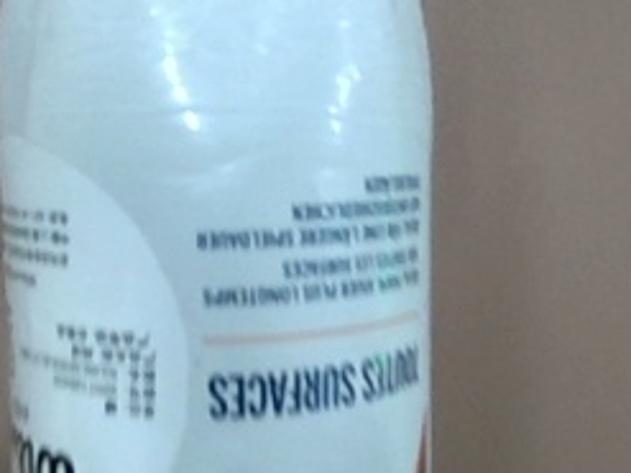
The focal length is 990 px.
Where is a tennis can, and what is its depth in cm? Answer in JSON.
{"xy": [215, 361], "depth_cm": 14.1}
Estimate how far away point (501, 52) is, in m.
0.220
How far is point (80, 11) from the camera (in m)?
0.145
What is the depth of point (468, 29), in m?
0.218
